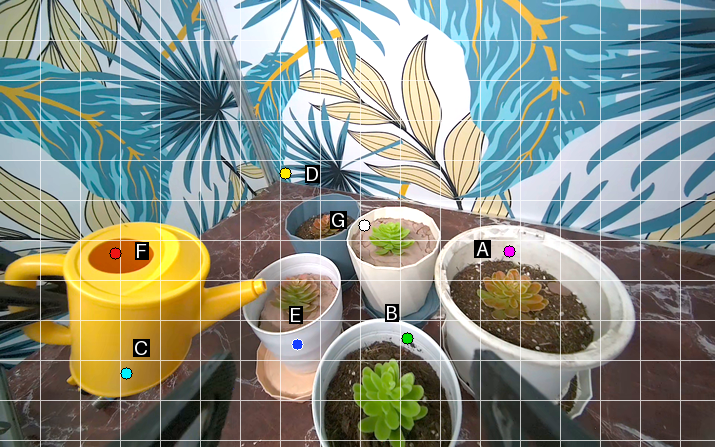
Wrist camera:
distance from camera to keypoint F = 214mm.
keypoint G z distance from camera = 421mm.
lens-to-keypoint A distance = 327mm.
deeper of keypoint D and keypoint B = Keypoint D.
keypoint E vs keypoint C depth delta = 94mm.
